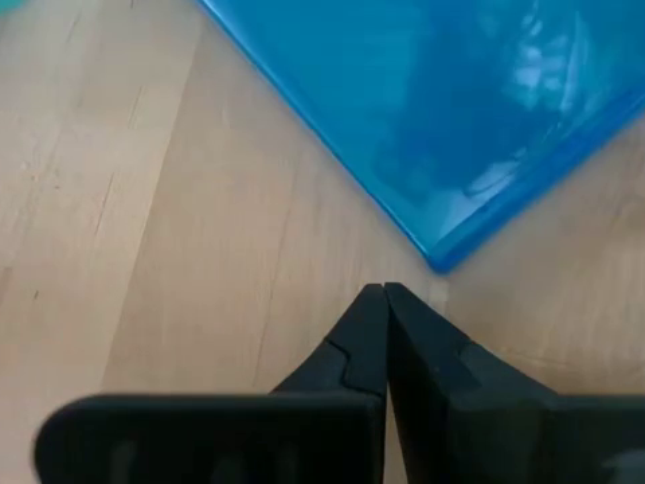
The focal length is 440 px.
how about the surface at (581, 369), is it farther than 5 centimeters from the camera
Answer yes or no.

yes

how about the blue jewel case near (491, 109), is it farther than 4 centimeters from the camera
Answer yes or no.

yes

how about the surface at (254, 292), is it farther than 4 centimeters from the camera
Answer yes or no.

yes

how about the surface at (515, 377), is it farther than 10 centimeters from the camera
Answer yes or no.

no

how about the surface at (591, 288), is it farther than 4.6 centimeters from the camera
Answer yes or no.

yes

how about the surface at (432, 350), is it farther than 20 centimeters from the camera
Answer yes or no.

no

